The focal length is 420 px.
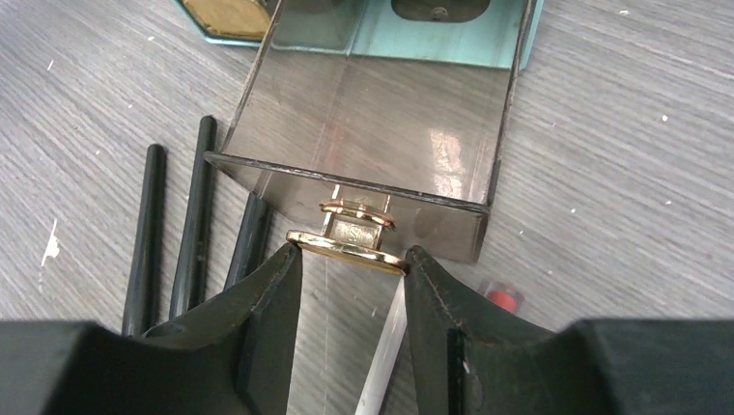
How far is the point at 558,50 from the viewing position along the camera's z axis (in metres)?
0.183

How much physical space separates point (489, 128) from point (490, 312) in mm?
109

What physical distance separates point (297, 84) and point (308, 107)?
0.013 m

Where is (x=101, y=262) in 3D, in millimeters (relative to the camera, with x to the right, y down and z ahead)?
(-126, 26, 195)

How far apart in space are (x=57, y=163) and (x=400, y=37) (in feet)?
0.636

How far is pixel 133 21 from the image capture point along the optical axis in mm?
246

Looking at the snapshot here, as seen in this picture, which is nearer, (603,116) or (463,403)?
(463,403)

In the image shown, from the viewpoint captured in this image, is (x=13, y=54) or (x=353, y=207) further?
(x=13, y=54)

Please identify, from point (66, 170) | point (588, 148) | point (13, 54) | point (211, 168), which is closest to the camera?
point (588, 148)

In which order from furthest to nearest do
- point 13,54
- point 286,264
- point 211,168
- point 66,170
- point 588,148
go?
point 13,54 → point 66,170 → point 211,168 → point 588,148 → point 286,264

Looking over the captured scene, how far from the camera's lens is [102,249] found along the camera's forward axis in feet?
0.647

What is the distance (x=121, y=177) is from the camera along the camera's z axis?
0.210 m

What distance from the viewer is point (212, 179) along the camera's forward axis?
0.636 ft

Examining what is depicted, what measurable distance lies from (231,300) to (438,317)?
0.046m

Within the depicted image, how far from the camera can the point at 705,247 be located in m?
0.146

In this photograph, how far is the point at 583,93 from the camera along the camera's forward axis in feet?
0.571

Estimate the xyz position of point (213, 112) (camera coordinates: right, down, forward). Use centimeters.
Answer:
(-7.8, -4.8, 21.1)

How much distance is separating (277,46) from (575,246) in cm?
13.0

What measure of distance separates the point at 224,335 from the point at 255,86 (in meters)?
0.093

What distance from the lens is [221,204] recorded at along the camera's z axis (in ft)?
0.629

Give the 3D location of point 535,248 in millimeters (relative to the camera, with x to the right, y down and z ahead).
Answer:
(63, 15, 158)

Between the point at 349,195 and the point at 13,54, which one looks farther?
the point at 13,54

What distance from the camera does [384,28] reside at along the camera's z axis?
0.661 feet
